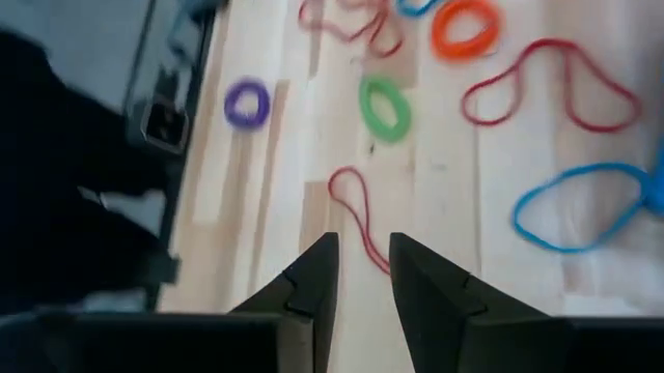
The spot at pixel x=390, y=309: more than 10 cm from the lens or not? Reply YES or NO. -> YES
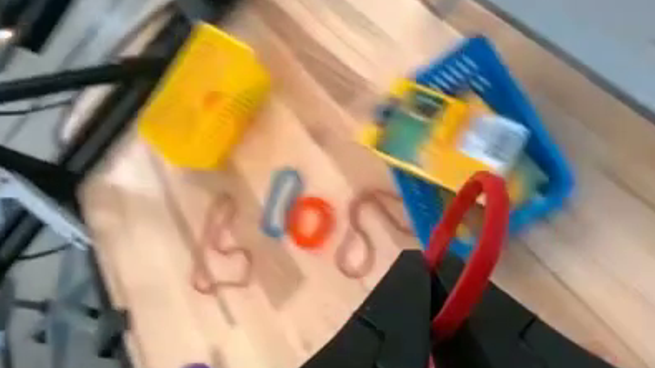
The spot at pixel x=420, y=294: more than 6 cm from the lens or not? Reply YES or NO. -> YES
